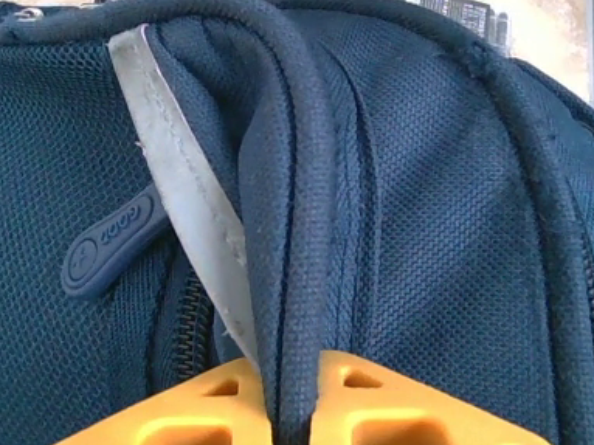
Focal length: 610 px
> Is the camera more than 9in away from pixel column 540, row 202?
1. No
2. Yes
1. No
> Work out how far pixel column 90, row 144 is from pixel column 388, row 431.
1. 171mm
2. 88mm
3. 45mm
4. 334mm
2. 88mm
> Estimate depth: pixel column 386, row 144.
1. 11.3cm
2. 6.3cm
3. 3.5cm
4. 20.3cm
1. 11.3cm
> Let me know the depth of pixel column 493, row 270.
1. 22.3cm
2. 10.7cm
2. 10.7cm
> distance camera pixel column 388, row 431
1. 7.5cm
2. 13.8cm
1. 7.5cm
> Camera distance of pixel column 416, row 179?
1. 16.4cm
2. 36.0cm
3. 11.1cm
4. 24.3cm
3. 11.1cm
